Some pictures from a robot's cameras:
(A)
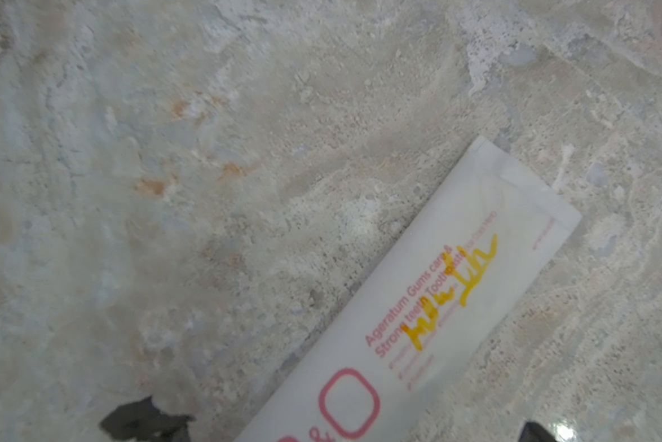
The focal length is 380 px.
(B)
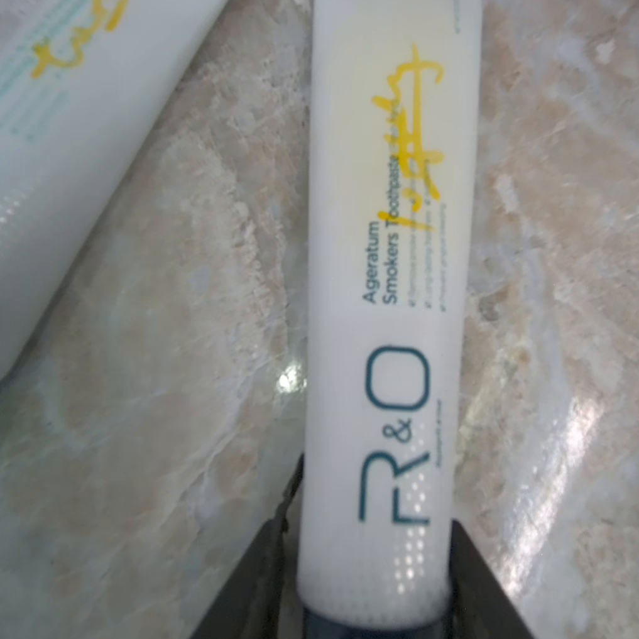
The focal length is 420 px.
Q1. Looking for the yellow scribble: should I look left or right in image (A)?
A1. right

